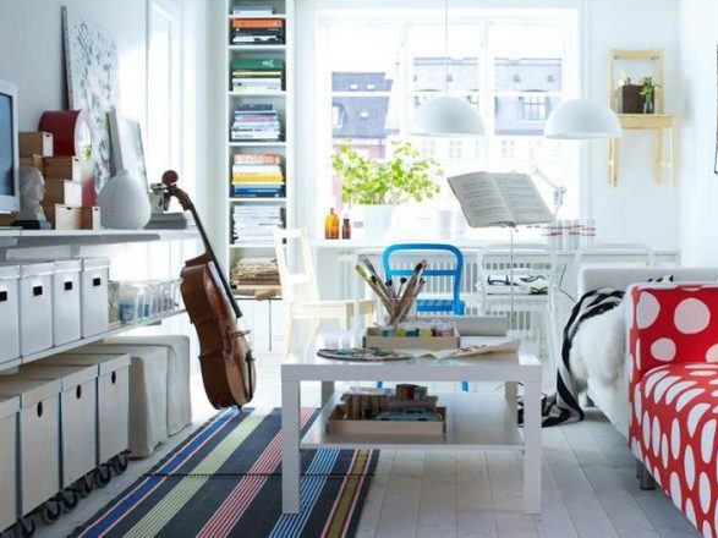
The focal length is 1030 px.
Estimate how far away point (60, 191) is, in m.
3.609
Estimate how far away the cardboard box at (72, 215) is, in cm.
369.1
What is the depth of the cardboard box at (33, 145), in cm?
365.4
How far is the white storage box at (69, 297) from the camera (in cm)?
317.0
